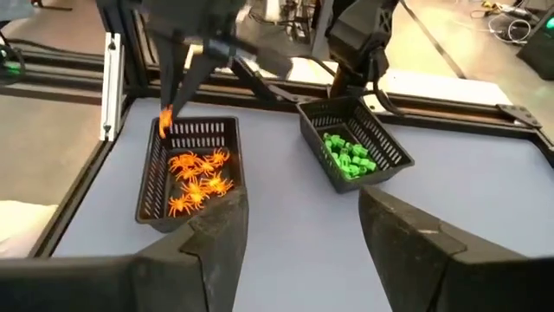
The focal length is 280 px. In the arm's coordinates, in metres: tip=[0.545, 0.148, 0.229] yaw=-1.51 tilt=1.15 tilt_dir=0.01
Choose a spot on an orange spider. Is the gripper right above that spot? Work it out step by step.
Orange spider: pixel (164, 123)
Going straight down, the gripper lands: below the picture
Error right in the picture ≈ -0.111 m
Error up in the picture ≈ 0.152 m
Picture right, in the arm's axes = (cos(yaw), sin(yaw)) = (cos(-1.51), sin(-1.51)) = (0.061, -0.998)
Picture up, in the arm's axes = (-sin(yaw), cos(yaw)) = (0.998, 0.061)
Move = error right · picture right + error up · picture up = -0.111 · (0.061, -0.998) + 0.152 · (0.998, 0.061) = (0.145, 0.120) m
Target = tip + move = (0.545, 0.148) + (0.145, 0.120) = (0.690, 0.268) m
Distance to move = √(0.145² + 0.120²) = 0.188 m
Lined up (within 0.02 m)? 0.188 ≥ 0.02, so no
